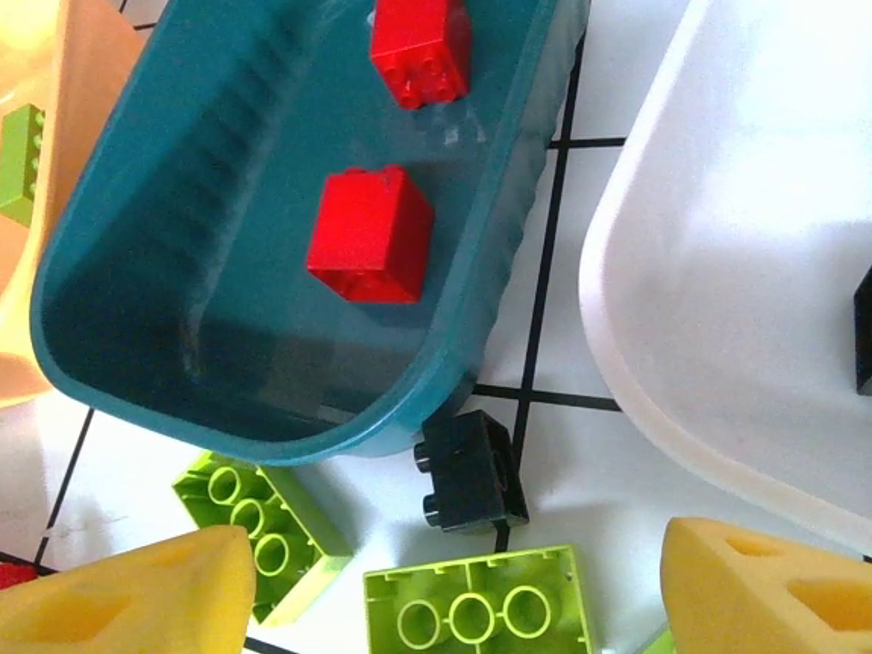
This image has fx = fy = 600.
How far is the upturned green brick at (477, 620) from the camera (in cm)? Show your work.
Actual size ≈ 6.2 cm
Edge pixels: (368, 633), (583, 608)
Apparent size = √((583 - 368)² + (633 - 608)²) = 216 px
Distance = focal length × actual size / apparent size = 600 × 6.2 / 216 = 17.2 cm
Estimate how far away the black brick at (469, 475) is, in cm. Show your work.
Actual size ≈ 3.2 cm
Edge pixels: (459, 414), (478, 527)
Apparent size = √((478 - 459)² + (527 - 414)²) = 115 px
Distance = focal length × actual size / apparent size = 600 × 3.2 / 115 = 16.7 cm
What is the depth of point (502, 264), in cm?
19.1
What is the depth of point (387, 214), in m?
0.207
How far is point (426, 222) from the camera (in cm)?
23.0
